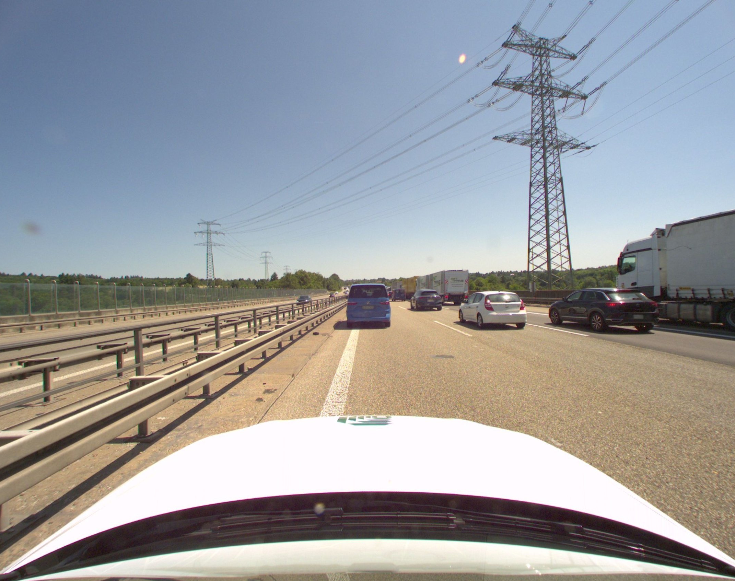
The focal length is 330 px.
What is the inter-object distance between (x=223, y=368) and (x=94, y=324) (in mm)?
32310

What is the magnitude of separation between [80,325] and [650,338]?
3582 cm

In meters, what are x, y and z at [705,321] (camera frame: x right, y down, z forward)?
(12.31, 1.11, 12.43)

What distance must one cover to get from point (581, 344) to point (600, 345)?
1.42ft

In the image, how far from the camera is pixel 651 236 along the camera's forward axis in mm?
14528

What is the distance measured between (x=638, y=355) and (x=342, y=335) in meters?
8.06

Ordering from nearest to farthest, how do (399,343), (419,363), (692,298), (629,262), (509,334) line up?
1. (419,363)
2. (399,343)
3. (509,334)
4. (692,298)
5. (629,262)

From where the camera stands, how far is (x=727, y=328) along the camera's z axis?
12166 mm

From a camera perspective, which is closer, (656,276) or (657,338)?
(657,338)

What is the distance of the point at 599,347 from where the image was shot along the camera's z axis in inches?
341

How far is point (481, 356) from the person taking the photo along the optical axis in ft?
25.1

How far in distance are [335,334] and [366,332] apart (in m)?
1.20

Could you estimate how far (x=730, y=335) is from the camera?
33.9ft

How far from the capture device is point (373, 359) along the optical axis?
7.40m

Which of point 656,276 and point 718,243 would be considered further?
point 656,276

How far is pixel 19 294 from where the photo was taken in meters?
22.4

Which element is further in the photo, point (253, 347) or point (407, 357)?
point (407, 357)

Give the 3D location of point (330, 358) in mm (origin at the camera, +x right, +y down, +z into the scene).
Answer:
(-839, 1530, 7563)

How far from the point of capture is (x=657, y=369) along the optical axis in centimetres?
630

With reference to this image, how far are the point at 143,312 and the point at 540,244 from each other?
77.7 metres

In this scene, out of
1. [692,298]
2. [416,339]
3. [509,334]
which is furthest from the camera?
[692,298]

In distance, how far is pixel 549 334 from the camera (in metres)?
11.3

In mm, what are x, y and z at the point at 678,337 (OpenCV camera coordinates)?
(9217, 1369, 10075)
